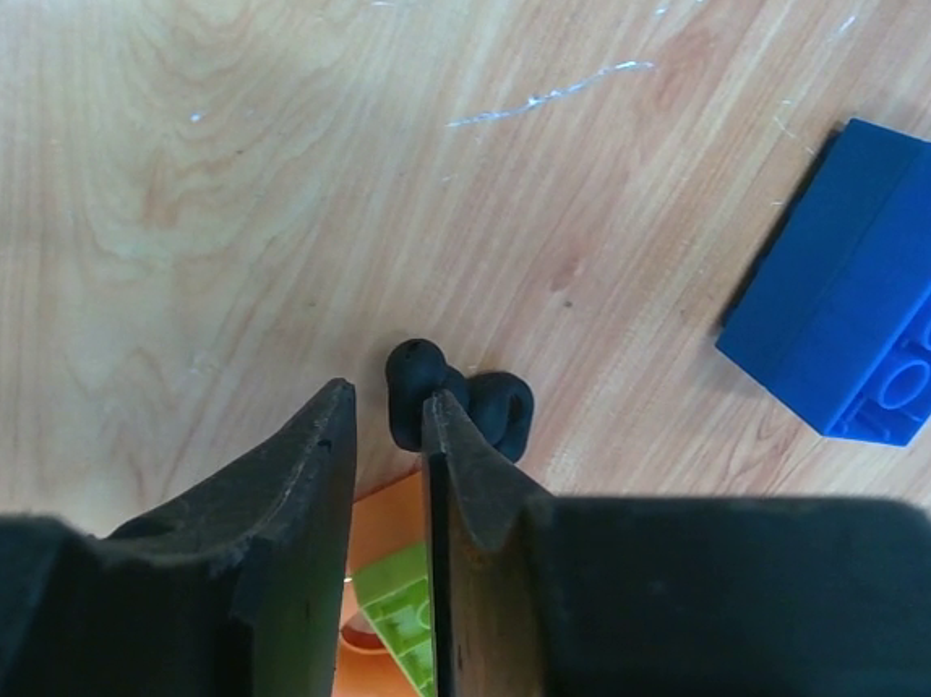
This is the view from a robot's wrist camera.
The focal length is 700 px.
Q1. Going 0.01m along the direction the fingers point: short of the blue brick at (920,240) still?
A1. Yes.

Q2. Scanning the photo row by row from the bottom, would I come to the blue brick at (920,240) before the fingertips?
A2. No.

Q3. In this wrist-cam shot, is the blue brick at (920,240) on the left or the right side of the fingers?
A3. Should be right.

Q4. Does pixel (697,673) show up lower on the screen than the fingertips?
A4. Yes.

